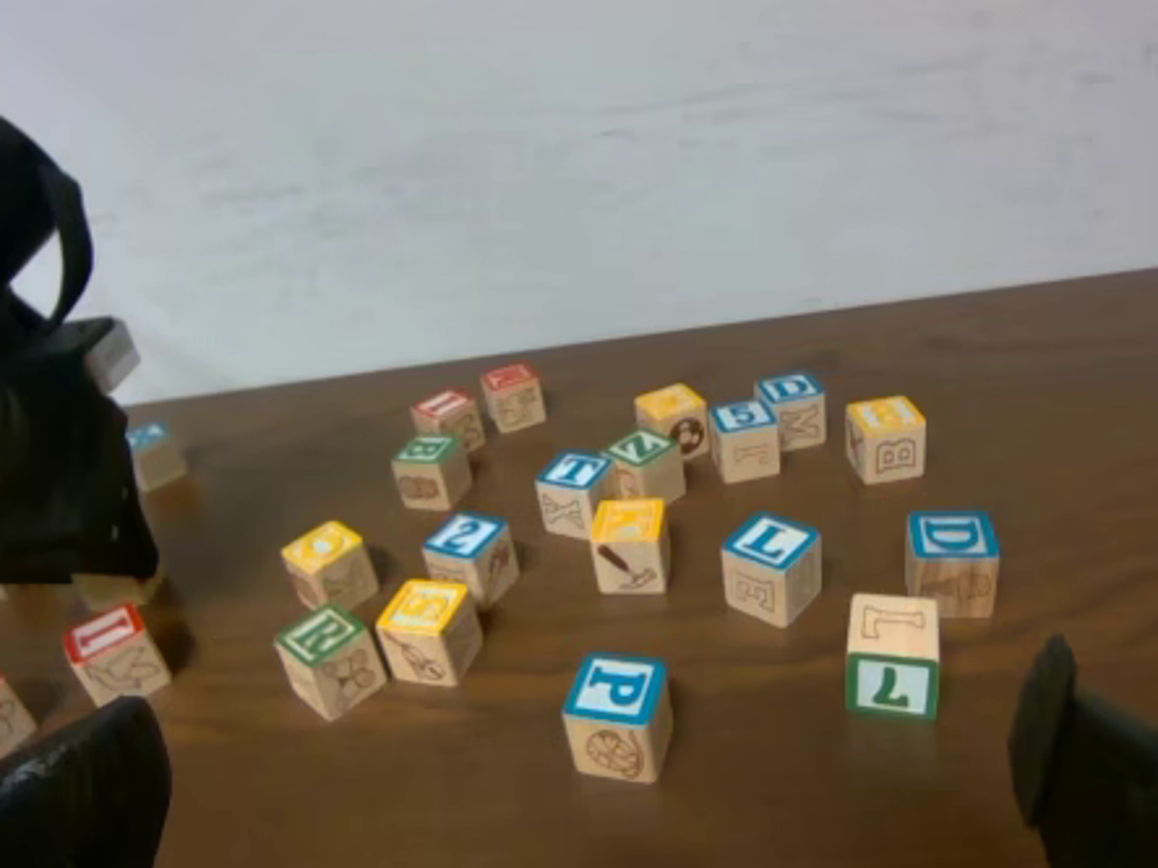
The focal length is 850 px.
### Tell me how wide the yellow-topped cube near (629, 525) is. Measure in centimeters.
Around 3.2 centimeters.

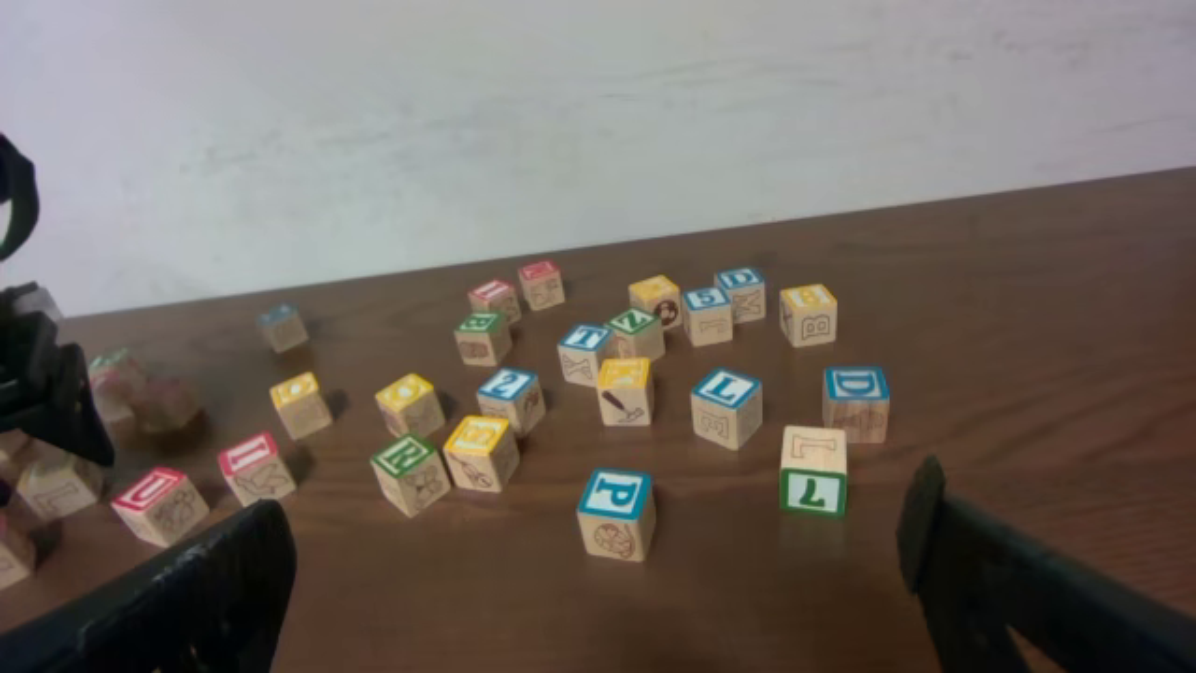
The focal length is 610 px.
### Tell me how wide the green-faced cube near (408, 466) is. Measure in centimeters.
Around 3.8 centimeters.

